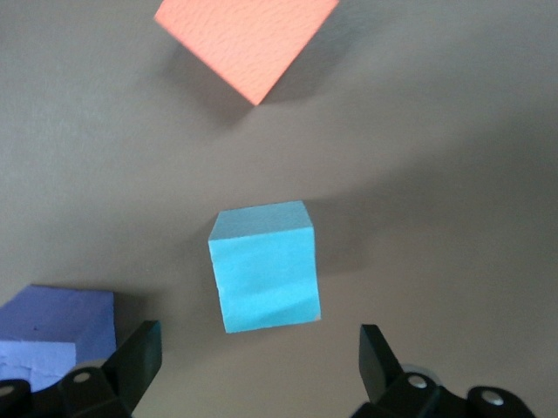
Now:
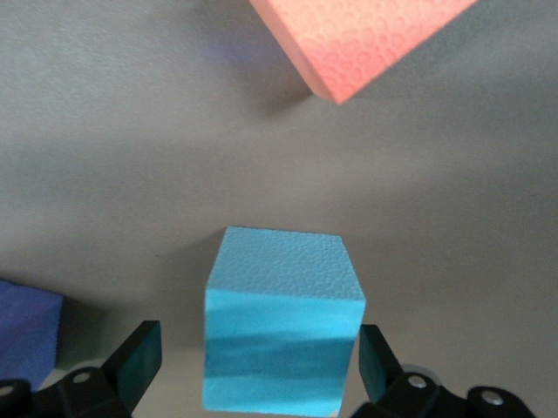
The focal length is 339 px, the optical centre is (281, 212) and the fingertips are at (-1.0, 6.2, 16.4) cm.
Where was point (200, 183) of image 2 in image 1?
[193, 184]
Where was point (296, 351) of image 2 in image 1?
[277, 270]
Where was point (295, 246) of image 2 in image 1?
[267, 211]
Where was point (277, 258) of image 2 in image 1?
[255, 219]
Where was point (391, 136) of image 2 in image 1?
[316, 121]
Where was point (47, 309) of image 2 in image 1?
[104, 304]
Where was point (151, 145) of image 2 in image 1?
[155, 165]
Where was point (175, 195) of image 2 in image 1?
[178, 196]
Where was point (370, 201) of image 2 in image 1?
[315, 170]
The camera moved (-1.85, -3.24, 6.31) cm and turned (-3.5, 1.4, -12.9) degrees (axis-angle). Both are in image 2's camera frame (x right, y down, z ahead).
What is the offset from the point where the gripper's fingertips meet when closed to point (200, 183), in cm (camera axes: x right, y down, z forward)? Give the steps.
Same point in image 1: (193, 184)
Lens distortion: small
With the camera's turn undone = (193, 184) rotated by (3.5, -1.4, 12.9) degrees = (194, 143)
Disparity in y = 143 - 183 = -40 px
Pixels from centre = 143 - 212 = -69 px
Depth = (focal length · move down - pixels from centre · move ahead) / disparity = (339 · (-3.24) - (-69) · 6.31) / (-40) = (-1098.36 - (-435.39)) / (-40) = -662.97 / (-40) = 16.6 cm
Right of the camera = (x - centre x) · depth / focal length = (200 - 281) · 16.6 / 339 = -4.0 cm
Down from the camera = (y - centre y) · depth / focal length = (183 - 212) · 16.6 / 339 = -1.4 cm
From the fingertips = (right, down, depth) - fingertips = (-4.0, -1.4, 16.6) - (-1.0, 6.2, 16.4) = (-3.0, -7.6, 0.2) cm
Between the fingers? no
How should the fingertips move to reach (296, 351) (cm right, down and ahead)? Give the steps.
Same point in image 1: (277, 270)
Lens distortion: small
With the camera's turn undone = (277, 270) rotated by (3.5, -1.4, 12.9) degrees = (258, 246)
Disparity in y = 246 - 351 = -105 px
Pixels from centre = 246 - 212 = 34 px
Depth = (focal length · move down - pixels from centre · move ahead) / disparity = (339 · (-3.24) - 34 · 6.31) / (-105) = (-1098.36 - 214.54) / (-105) = -1312.9 / (-105) = 12.5 cm
Right of the camera = (x - centre x) · depth / focal length = (296 - 281) · 12.5 / 339 = 0.6 cm
Down from the camera = (y - centre y) · depth / focal length = (351 - 212) · 12.5 / 339 = 5.1 cm
From the fingertips = (right, down, depth) - fingertips = (0.6, 5.1, 12.5) - (-1.0, 6.2, 16.4) = (1.6, -1.1, -3.9) cm
Between the fingers? maybe
